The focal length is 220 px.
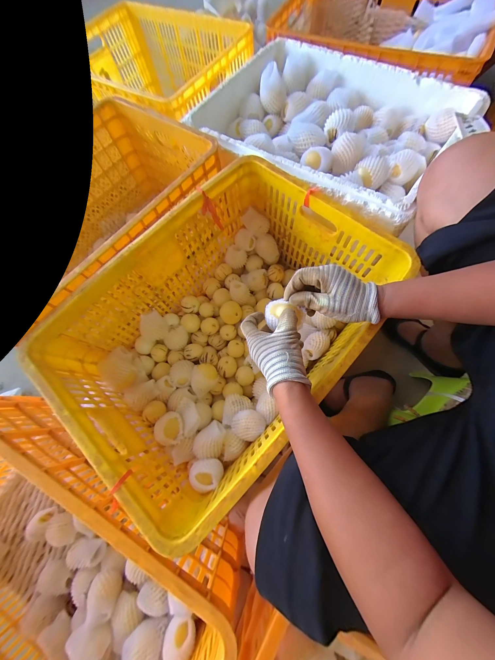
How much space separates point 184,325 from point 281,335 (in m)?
0.365

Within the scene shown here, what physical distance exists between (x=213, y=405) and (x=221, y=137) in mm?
623

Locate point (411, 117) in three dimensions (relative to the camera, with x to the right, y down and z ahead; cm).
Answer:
(41.9, -54.1, 57.4)

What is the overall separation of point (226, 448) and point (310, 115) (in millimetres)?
813

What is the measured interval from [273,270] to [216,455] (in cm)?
47.6

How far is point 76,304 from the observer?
408mm

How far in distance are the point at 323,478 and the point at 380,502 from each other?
52 mm

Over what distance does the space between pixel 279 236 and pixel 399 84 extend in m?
0.464

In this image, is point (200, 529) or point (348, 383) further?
point (348, 383)

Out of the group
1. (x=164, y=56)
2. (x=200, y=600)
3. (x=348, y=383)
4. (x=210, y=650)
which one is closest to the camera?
(x=200, y=600)

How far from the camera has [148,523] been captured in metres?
0.294

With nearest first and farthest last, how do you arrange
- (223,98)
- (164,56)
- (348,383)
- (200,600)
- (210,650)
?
(200,600)
(210,650)
(348,383)
(223,98)
(164,56)

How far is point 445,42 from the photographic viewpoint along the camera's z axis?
62.7 cm

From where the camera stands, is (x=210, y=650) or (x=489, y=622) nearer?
(x=489, y=622)

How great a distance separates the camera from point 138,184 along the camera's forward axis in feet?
2.565

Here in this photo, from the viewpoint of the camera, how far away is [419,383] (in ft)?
1.944

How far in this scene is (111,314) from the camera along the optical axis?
488mm

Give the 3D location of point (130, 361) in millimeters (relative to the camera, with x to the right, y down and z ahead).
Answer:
(-278, 76, 536)

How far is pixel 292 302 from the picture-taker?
0.335m

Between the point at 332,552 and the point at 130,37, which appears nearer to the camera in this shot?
the point at 332,552

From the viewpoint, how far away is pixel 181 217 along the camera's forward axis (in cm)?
45.0

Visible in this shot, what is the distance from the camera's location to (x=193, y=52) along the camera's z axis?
796 millimetres

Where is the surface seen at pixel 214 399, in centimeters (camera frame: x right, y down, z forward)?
(-8.2, 17.6, 56.8)
